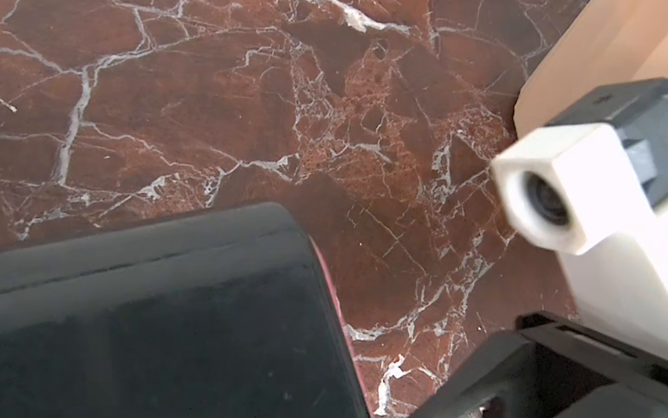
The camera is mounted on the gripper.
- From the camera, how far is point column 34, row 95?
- 0.313 metres.
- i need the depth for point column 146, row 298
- 0.116 metres.
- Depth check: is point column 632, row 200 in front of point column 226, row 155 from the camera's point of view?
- Yes.
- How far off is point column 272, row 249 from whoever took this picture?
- 0.134 metres.
